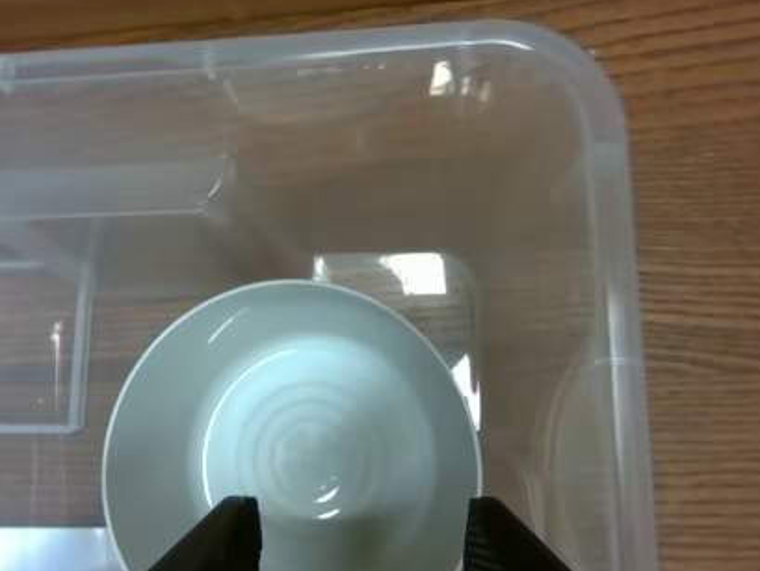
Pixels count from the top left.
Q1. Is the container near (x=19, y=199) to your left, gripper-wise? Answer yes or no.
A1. yes

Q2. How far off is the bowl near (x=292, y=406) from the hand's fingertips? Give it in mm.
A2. About 130 mm from the bowl near (x=292, y=406).

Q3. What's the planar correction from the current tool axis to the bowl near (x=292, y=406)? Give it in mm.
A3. Shift 22 mm left and 53 mm down.

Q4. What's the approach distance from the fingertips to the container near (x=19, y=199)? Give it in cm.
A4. 10.4 cm ahead.

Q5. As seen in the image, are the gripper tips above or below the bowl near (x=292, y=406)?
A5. The gripper tips appear below the bowl near (x=292, y=406) in the image.

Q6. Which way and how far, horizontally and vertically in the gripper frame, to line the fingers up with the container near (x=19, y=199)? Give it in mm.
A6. Shift 100 mm left and 27 mm up.

